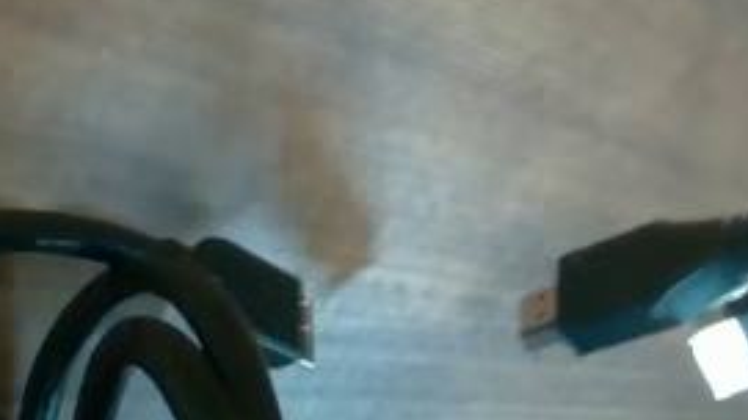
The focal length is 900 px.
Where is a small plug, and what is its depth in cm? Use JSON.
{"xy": [280, 305], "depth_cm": 14.8}
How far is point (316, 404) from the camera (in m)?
0.18
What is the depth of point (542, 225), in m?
0.22
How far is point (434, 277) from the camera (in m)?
0.20
